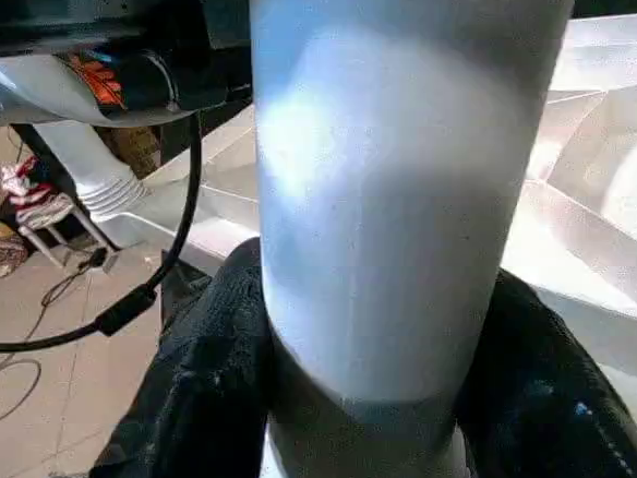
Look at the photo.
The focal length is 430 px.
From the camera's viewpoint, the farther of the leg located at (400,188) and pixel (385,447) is pixel (385,447).
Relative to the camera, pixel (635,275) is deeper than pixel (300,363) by one hundred twenty-five millimetres.
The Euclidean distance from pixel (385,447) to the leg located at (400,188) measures forty-nine millimetres.
